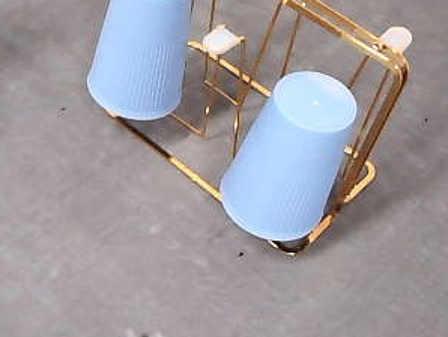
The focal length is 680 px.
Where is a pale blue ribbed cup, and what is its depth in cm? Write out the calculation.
Pixel: (136, 75)
Endpoints: (102, 33), (185, 42)
Span in pixels = sqrt((185 - 102)^2 + (42 - 33)^2) = 83 px
Real span: about 6.3 cm
Depth = focal length * real span / span in pixels = 680 * 6.3 / 83 = 51.6 cm
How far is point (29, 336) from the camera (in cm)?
50.0
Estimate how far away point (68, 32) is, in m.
0.668
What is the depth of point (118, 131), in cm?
60.7
